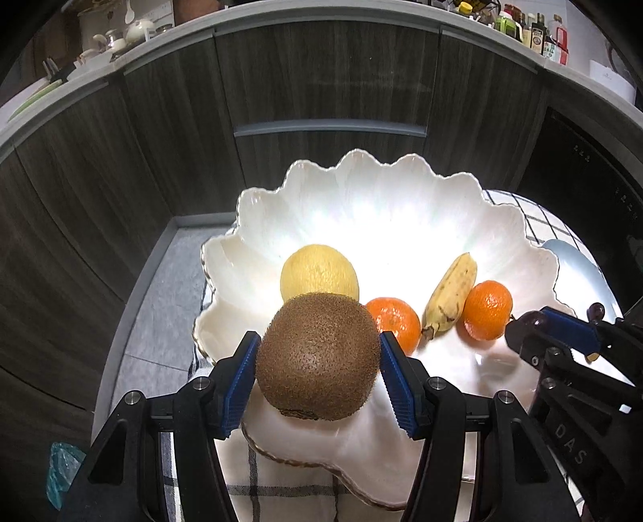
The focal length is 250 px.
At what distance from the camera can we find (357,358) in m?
0.095

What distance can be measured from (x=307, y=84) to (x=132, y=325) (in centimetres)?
98.8

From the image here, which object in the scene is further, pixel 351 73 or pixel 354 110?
pixel 354 110

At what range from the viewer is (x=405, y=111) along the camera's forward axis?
1.874 ft

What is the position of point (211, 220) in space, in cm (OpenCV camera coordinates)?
(-45.8, -22.1, 96.7)

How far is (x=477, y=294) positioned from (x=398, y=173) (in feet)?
0.498

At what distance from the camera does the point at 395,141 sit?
655mm

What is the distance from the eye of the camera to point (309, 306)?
0.108 meters

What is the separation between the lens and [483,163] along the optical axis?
656mm

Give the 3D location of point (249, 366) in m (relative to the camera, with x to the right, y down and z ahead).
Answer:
(-0.028, 0.038, 0.093)

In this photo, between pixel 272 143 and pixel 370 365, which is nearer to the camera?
pixel 370 365

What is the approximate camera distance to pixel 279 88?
54.2cm

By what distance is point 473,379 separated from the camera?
6.00 inches

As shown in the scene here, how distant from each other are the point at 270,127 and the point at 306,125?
11.0 centimetres

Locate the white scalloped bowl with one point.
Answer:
(362,193)

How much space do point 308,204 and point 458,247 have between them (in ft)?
0.528

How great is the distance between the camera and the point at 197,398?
2.49 inches

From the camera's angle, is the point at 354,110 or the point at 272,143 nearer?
the point at 354,110

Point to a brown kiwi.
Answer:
(318,357)
